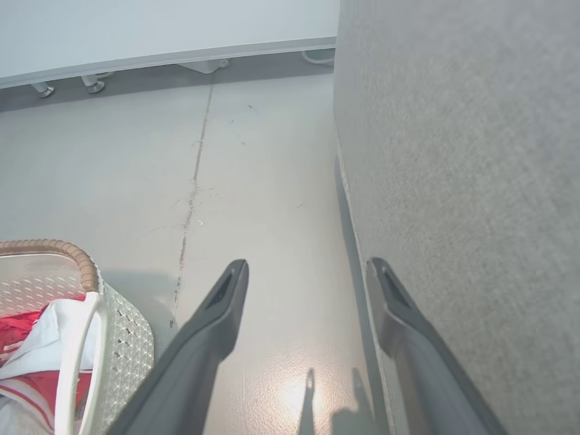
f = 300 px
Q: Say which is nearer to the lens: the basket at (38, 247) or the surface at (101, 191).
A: The basket at (38, 247)
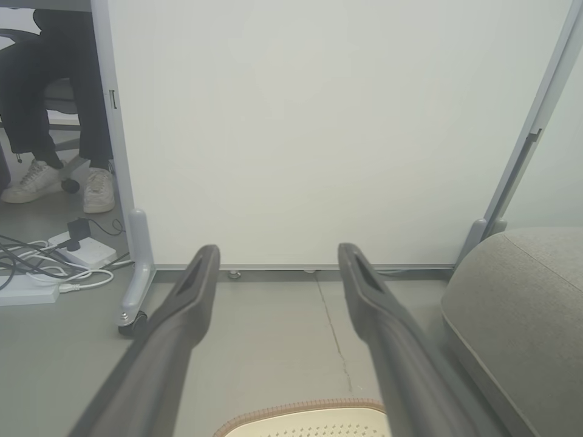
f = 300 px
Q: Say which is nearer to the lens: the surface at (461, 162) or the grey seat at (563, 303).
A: The grey seat at (563, 303)
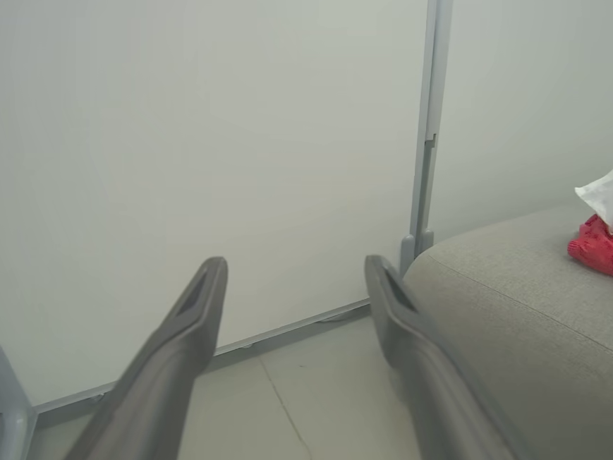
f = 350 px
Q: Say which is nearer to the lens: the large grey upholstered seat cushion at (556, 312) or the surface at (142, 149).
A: The large grey upholstered seat cushion at (556, 312)
